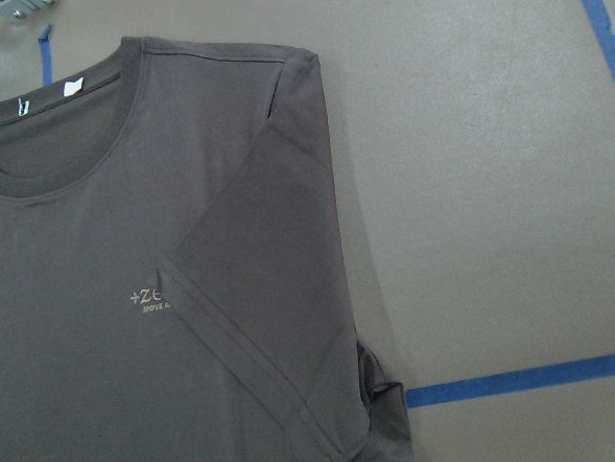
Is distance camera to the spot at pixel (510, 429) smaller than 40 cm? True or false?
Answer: true
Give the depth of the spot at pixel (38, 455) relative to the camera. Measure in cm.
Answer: 33.7
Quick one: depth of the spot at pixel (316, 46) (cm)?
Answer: 33.3
